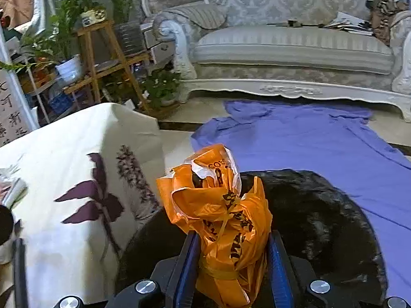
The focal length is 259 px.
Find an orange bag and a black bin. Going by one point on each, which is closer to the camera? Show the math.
Orange bag: pixel (223, 223), depth: about 10.7 cm
Black bin: pixel (338, 235), depth: about 28.4 cm
Comparison: 10.7 < 28.4
Answer: orange bag
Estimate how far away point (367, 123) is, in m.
1.390
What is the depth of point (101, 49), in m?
1.218
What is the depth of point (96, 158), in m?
0.281
